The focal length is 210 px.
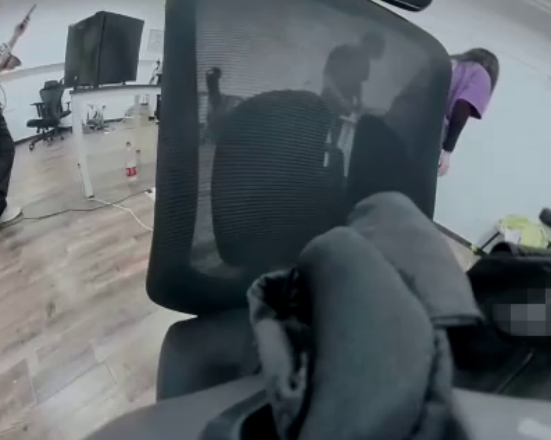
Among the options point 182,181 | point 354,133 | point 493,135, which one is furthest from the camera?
point 493,135

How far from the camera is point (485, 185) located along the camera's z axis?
1.606 metres

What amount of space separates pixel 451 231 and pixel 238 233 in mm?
2692

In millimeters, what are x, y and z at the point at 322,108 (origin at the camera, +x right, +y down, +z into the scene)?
(57, -148, 263)

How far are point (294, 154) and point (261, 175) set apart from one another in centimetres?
4.9

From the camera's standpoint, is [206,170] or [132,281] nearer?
[206,170]

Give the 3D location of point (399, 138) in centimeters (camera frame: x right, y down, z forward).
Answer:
(19.3, -14.2, 30.1)

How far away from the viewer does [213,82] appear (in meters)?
0.221

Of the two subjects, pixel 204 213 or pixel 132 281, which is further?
pixel 132 281

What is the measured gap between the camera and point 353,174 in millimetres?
286

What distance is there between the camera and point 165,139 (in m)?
0.213

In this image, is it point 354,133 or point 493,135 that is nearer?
point 354,133

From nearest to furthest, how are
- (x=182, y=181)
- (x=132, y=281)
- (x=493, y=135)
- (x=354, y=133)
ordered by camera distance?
(x=182, y=181)
(x=354, y=133)
(x=132, y=281)
(x=493, y=135)

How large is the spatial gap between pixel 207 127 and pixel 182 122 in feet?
0.086

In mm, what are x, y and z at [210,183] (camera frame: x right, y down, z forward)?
(-72, -40, 235)

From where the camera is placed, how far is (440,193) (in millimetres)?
1969

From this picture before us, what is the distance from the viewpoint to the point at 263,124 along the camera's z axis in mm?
244

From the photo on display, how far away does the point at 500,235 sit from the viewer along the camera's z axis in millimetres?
1525

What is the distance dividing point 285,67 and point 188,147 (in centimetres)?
15.1

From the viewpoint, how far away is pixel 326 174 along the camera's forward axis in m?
0.275

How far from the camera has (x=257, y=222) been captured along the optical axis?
257mm

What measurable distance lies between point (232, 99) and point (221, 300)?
25.7 cm

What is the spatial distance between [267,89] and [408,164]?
0.250 meters
